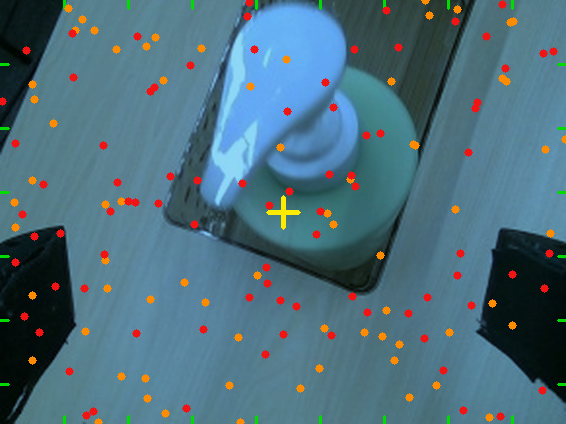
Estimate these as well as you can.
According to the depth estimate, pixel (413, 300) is 33.4cm from the camera.
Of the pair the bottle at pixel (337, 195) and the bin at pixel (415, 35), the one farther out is the bin.
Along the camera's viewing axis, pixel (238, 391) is 34.3cm out.
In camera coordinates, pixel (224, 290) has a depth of 35.9cm.
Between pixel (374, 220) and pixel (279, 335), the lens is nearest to pixel (374, 220).
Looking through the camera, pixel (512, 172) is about 33.9cm away.
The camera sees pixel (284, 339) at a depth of 34.4cm.
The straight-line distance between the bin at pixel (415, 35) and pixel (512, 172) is 13.6cm.
